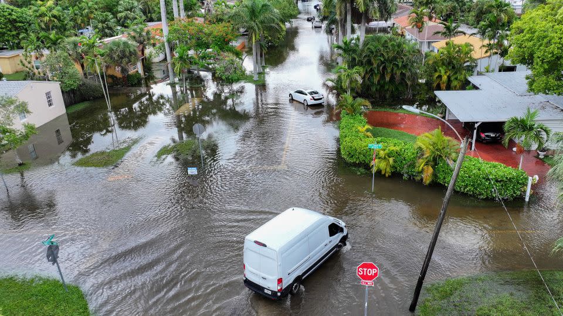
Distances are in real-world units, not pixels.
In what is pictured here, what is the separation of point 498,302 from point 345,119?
1493 centimetres

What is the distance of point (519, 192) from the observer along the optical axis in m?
17.5

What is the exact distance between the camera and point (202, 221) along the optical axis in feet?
55.6

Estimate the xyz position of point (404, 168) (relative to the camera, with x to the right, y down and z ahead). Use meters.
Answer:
(6.14, 0.51, 19.77)

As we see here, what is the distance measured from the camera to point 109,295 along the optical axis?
12.9 meters

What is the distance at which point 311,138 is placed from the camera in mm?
25672

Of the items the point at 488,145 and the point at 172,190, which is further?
the point at 488,145

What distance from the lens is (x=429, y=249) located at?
36.3 feet

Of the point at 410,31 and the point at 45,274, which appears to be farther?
the point at 410,31

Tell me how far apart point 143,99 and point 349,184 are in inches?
940

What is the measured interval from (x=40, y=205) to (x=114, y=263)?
22.5 feet

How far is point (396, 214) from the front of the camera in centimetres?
1714

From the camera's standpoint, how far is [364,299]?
12.3m

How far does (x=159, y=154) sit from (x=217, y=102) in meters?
11.5

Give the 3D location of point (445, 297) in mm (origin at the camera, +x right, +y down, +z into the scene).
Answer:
(5076, 4331, 12242)

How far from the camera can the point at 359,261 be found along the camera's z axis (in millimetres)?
14188

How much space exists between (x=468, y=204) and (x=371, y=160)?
5.15 m

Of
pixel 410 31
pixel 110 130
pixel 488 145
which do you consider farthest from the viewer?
pixel 410 31

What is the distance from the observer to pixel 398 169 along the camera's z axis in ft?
66.0

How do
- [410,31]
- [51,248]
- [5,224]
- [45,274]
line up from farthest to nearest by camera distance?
[410,31], [5,224], [45,274], [51,248]

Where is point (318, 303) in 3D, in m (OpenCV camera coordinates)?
(1.15, 4.51, 12.23)

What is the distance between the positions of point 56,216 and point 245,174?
9004 mm
